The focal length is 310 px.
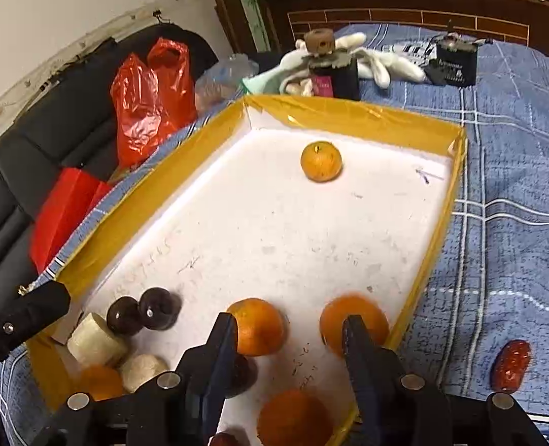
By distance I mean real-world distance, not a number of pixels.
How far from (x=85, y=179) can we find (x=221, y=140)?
541 mm

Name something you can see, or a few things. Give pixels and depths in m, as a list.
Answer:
- red date (510, 365): 0.109 m
- small dark jar (333, 68): 0.308 m

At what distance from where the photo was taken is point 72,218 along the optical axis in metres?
0.652

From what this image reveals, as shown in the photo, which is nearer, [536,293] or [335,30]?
[536,293]

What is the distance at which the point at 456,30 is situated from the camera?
78.1cm

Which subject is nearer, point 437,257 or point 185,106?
point 437,257

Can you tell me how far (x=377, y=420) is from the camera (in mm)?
63

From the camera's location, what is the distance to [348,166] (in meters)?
0.256

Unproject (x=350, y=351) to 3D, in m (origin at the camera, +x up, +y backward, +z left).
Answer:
(-0.043, -0.095, -0.025)

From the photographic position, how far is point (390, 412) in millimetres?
64

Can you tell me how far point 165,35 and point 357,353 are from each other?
140.7 centimetres

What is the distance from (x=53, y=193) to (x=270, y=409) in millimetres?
918

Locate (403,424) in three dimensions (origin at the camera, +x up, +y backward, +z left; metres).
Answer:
(-0.049, -0.060, -0.031)

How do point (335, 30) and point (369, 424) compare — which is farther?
point (335, 30)

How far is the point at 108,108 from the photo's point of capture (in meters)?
0.980

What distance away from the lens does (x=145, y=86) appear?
742 millimetres

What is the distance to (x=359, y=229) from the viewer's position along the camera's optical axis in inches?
8.30

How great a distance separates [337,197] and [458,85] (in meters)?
0.259
